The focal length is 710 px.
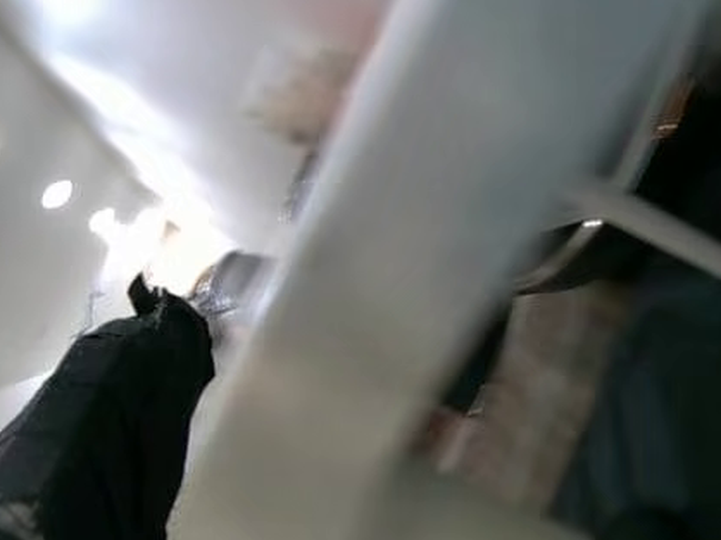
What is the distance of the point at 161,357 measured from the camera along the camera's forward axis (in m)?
0.085

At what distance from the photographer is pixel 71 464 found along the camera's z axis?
2.57 inches

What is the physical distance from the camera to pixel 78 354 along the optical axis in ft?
0.283

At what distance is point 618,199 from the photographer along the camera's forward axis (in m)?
0.847
